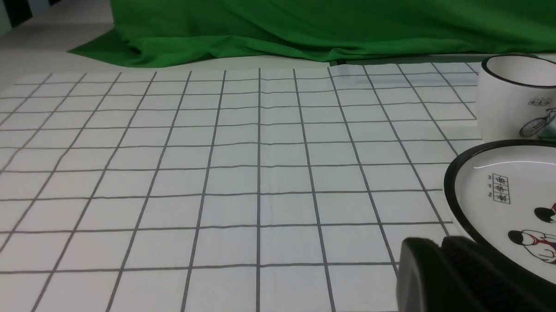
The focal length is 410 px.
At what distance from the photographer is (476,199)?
338 millimetres

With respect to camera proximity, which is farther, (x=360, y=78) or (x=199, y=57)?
(x=199, y=57)

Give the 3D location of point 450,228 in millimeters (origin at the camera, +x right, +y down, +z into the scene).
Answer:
(132, 56, 320)

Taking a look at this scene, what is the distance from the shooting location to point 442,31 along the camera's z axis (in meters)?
0.603

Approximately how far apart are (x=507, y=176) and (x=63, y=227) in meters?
0.368

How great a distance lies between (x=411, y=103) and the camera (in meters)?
0.489

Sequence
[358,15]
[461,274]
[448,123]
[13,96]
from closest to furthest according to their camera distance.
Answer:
[461,274] → [448,123] → [13,96] → [358,15]

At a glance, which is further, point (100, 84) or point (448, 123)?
point (100, 84)

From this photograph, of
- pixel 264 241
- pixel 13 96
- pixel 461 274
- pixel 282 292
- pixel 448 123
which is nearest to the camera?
pixel 461 274

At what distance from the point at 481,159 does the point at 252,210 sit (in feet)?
0.672

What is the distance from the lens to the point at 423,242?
4.29 inches

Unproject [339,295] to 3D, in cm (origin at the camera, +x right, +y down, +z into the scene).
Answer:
(4.0, 9.1, 26.9)

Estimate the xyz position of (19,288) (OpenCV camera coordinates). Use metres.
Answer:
(-0.173, 0.089, 0.276)

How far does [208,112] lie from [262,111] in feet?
0.204

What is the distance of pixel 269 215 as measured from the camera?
333 mm

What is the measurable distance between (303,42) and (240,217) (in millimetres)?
357

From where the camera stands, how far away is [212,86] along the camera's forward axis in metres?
0.534

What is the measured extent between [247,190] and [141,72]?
0.302 meters

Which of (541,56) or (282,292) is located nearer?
(282,292)

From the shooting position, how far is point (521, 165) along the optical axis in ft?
1.213

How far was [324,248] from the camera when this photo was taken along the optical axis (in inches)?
11.92

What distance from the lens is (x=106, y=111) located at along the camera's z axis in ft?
1.570

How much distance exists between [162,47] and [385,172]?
378 mm
